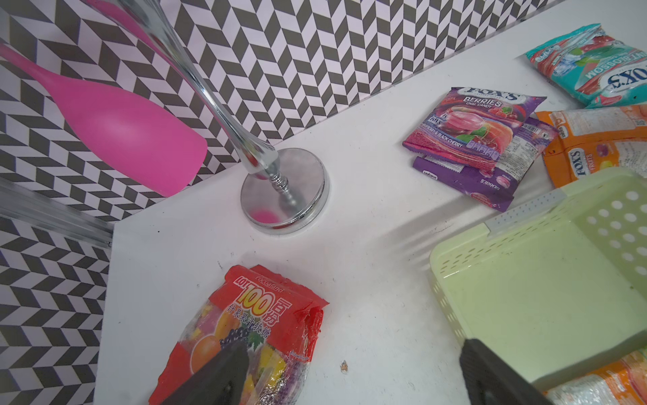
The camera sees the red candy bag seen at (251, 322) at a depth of twenty-six centimetres.
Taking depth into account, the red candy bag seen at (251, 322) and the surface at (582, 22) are seventy-seven centimetres apart.
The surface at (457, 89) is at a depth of forty centimetres.
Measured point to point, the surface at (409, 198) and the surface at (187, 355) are thirty-five centimetres apart.
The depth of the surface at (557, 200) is twenty-two centimetres.
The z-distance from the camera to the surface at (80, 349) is thirty-three centimetres.
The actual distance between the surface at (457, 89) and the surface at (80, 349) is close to seventy-one centimetres.
